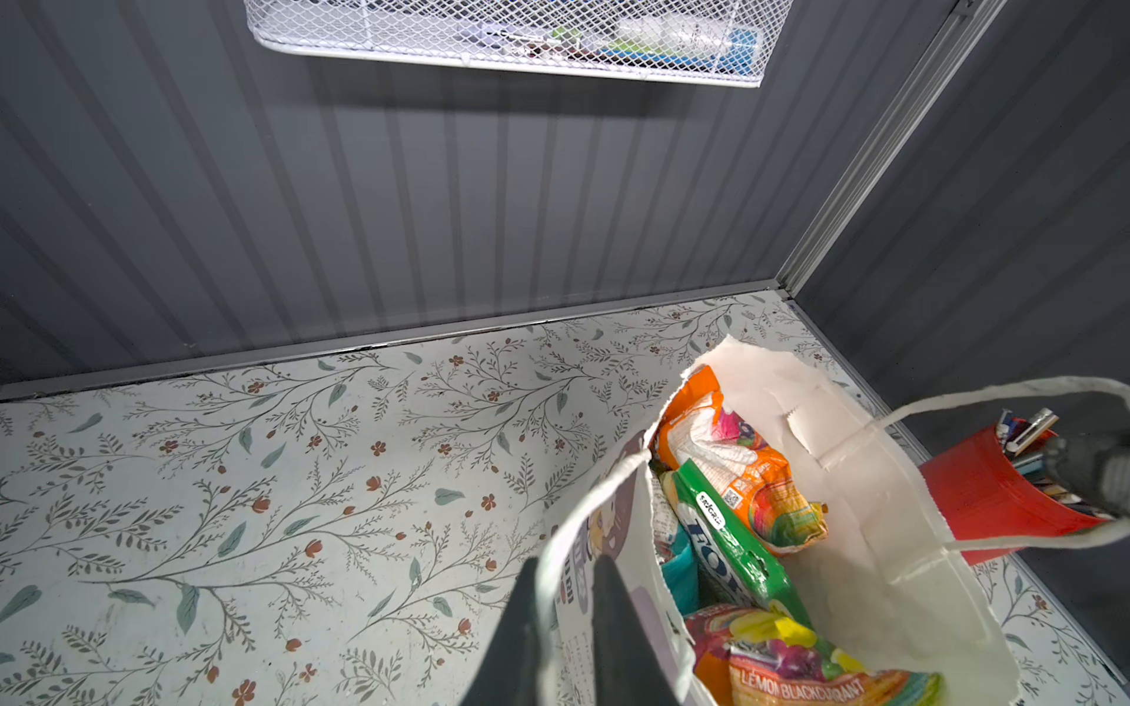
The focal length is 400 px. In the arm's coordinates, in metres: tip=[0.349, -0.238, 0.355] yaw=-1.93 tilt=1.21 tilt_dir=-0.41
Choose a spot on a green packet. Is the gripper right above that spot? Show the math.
Green packet: at (727, 545)
Spot straight below the gripper: (562, 582)
Offset right in the picture: about 0.135 m
Offset up in the picture: about 0.065 m
Picture right, in the arm's axes = (cos(yaw), sin(yaw)) = (cos(-1.93), sin(-1.93)) = (-0.352, -0.936)
Picture up, in the arm's axes = (-sin(yaw), cos(yaw)) = (0.936, -0.352)
Move = offset right * picture right + offset up * picture up = 0.135 * (-0.352, -0.936) + 0.065 * (0.936, -0.352) = (0.013, -0.149) m
Target = tip + move = (0.349, -0.238) + (0.013, -0.149) = (0.362, -0.387) m
Distance to move = sqrt(0.013^2 + (-0.149)^2) = 0.150 m
Lined up (within 0.02 m)? 0.150 >= 0.02, so no
